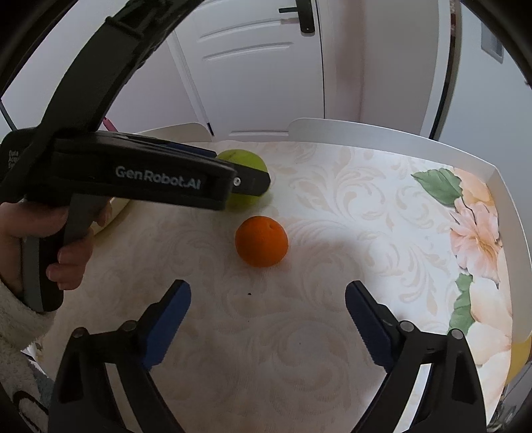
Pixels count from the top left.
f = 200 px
Input: which one closer to camera, the green apple or the small orange?
Output: The small orange is closest.
Input: Find the true width of the small orange. I need it in centimeters. A rough figure will do.
Output: 3 centimeters, roughly.
